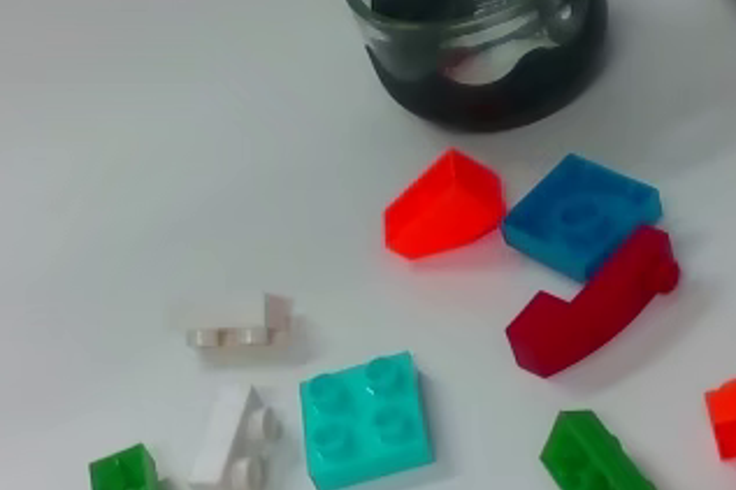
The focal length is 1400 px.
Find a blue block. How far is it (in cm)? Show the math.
Pixel: (583, 207)
Edge pixels: (534, 259), (624, 177)
Span in pixels = sqrt((624 - 534)**2 + (259 - 177)**2) = 122 px
Actual span ~ 3.4 cm
Distance from the camera = focal length * actual span / span in pixels = 1400 * 3.4 / 122 = 39.0 cm
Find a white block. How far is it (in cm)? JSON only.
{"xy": [228, 479], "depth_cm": 36.3}
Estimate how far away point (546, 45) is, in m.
0.414
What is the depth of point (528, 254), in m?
0.400
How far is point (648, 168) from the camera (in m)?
0.409
